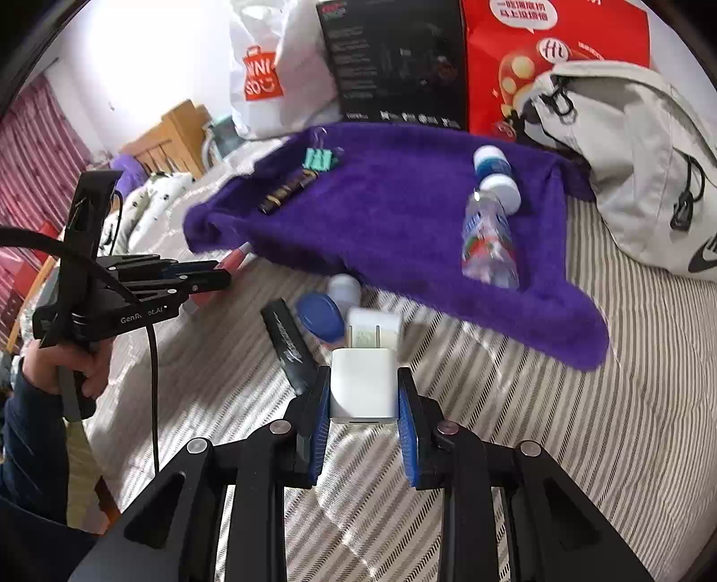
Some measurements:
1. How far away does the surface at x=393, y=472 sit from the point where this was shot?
Roughly 13.2 cm.
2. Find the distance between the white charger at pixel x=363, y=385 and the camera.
Roughly 10.1 cm.
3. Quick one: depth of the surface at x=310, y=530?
Roughly 11.8 cm.
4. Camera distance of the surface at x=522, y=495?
Roughly 4.8 cm.
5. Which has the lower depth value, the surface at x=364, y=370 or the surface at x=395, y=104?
The surface at x=364, y=370.
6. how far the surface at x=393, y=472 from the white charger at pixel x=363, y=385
Roughly 7.2 cm.
